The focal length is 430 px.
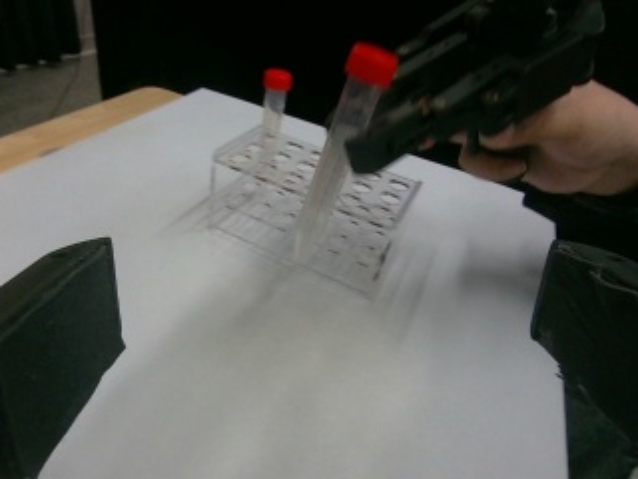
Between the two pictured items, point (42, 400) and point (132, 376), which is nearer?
point (42, 400)

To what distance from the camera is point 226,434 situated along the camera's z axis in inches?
9.31

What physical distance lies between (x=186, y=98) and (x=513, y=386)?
0.522 meters

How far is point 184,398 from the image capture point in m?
0.247

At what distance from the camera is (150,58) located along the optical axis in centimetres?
139.9

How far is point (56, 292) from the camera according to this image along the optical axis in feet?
0.221

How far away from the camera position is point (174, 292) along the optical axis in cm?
31.0

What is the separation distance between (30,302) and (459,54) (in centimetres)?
23.8

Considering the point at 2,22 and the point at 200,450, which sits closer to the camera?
the point at 200,450

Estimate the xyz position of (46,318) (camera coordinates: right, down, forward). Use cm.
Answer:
(-4.3, 1.2, 6.5)

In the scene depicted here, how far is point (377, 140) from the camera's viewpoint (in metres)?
0.206

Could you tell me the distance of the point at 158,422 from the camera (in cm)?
23.3

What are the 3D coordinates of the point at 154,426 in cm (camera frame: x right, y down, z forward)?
(-9.1, 10.3, 23.1)

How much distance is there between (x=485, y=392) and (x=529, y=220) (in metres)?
0.263

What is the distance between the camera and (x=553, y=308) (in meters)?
0.087

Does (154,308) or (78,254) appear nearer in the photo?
(78,254)

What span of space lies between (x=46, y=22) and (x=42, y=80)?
0.998ft
